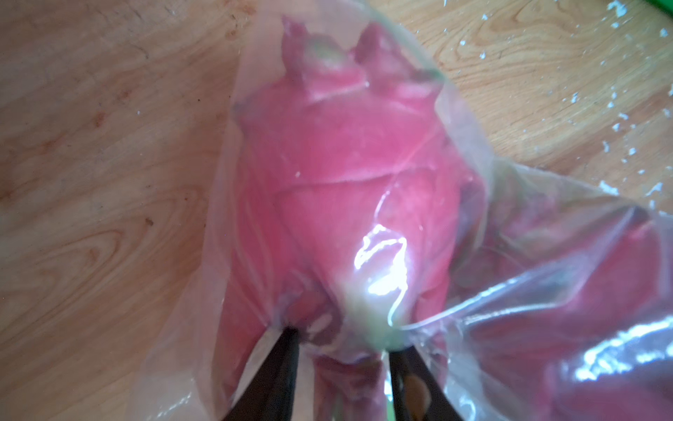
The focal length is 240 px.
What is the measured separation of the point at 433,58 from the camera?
168 mm

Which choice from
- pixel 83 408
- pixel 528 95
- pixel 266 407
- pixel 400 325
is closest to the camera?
pixel 266 407

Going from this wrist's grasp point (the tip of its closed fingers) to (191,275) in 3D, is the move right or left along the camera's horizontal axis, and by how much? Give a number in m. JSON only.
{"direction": "left", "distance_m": 0.093}

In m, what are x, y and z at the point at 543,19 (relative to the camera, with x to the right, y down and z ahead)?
(0.156, -0.132, 0.180)

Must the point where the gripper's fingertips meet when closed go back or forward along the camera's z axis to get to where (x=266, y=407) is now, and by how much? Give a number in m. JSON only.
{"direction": "back", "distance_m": 0.035}

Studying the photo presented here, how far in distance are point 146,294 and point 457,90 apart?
0.792 feet

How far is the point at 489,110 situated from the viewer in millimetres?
173

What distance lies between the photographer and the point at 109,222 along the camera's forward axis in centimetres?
14.3

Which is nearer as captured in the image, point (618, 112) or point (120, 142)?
point (120, 142)

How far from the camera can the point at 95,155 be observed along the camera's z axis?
143 mm

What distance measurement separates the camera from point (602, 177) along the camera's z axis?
180 mm

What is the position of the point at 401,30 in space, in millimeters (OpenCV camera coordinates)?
(43, -114, 166)

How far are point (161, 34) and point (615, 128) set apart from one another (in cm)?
33.3

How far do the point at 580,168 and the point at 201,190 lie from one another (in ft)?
0.895

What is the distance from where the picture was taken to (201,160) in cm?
15.0

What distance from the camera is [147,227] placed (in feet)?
0.477

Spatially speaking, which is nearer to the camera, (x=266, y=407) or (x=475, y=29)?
(x=266, y=407)

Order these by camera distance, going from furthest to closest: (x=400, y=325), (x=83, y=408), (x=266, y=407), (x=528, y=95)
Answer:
(x=528, y=95), (x=83, y=408), (x=400, y=325), (x=266, y=407)

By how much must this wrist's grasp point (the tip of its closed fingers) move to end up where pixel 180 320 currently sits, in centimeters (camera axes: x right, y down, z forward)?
(-10.0, 1.7, 5.1)

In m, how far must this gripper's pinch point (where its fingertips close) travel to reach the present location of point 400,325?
0.026

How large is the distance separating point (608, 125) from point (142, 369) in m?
0.364

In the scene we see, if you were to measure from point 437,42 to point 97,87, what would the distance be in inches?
8.86

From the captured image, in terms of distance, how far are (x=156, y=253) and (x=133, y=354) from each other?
0.058 metres

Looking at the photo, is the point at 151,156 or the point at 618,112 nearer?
the point at 151,156

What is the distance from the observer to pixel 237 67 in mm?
154

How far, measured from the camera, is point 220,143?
15.1 centimetres

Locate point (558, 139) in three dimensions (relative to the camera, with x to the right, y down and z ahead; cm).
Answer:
(16.4, -4.5, 17.8)
